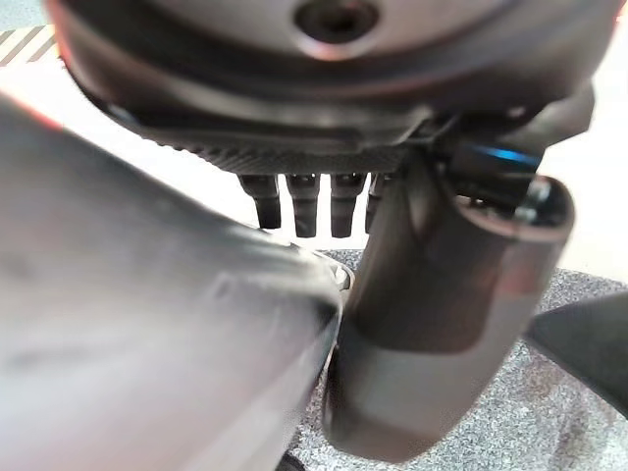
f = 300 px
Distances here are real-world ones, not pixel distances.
The Euclidean distance from the spot at pixel [290, 290] to the spot at pixel [447, 202] measures 5 centimetres.
The Euclidean distance from the spot at pixel [264, 318] to the spot at pixel [207, 354] measures 2 centimetres.
The Euclidean distance from the spot at pixel [476, 299] to the spot at pixel [389, 146] measures 4 centimetres.
The spot at pixel [476, 299] has a depth from the camera of 6 centimetres.
The depth of the spot at pixel [264, 318] is 8 centimetres.
The spot at pixel [472, 335] has a depth from the camera of 7 centimetres.
